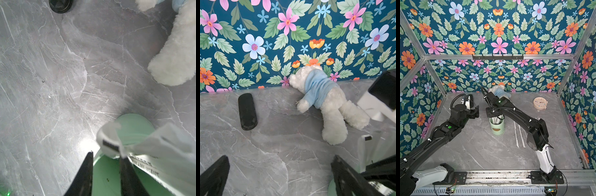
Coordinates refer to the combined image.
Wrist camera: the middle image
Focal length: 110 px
(1) Exercise: find the lateral displacement from the fingertips to the black oblong case at (247, 113). Use cm. Answer in JSON. Positive means right.
Solution: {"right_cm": -12.6}
(2) Side offset from my fingertips to the blue sweater at (320, 94)? Use cm. Answer in JSON. Positive means right.
Solution: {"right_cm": 13.3}
(3) Along the approach direction, how far is the black oblong case at (247, 113) past the fingertips? Use cm. Answer in JSON.
Solution: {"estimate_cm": 27.6}
(4) Forward distance along the tool axis, fingertips to the blue sweater at (320, 94)? Use cm. Answer in JSON.
Solution: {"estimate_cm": 27.9}
